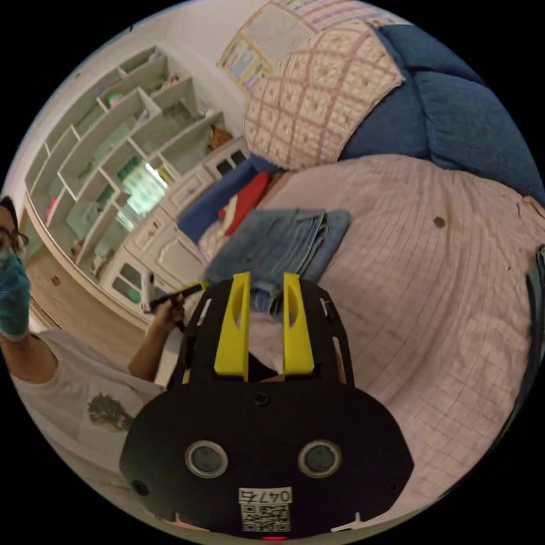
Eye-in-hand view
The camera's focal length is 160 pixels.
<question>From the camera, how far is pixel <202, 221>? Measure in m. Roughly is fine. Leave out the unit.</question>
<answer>1.00</answer>
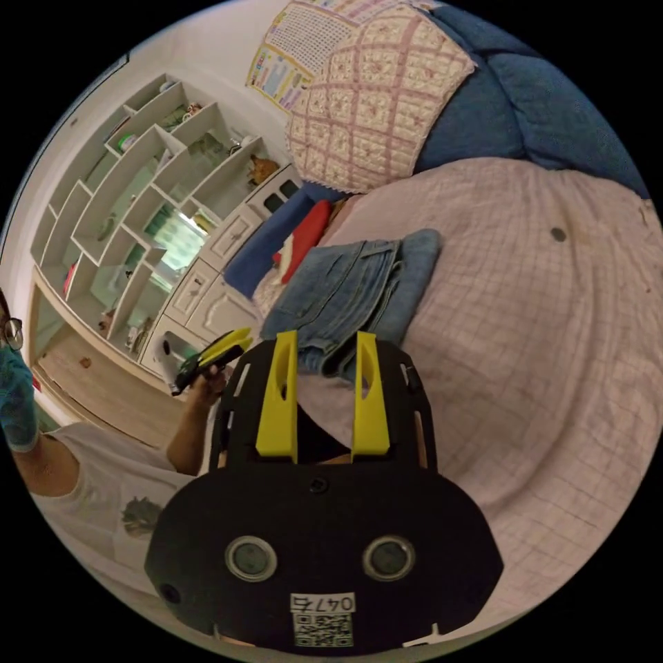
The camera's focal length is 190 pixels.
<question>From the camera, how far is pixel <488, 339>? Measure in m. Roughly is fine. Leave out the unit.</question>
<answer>0.16</answer>
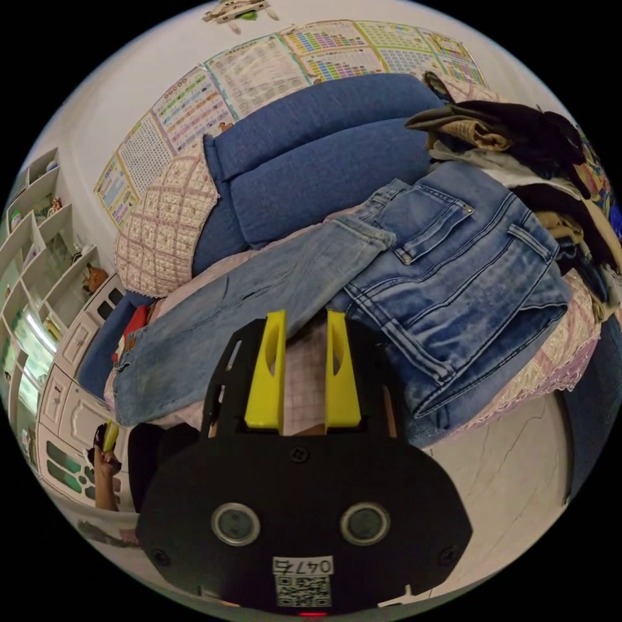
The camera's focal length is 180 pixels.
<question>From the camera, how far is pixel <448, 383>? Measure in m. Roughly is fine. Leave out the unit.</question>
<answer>0.11</answer>
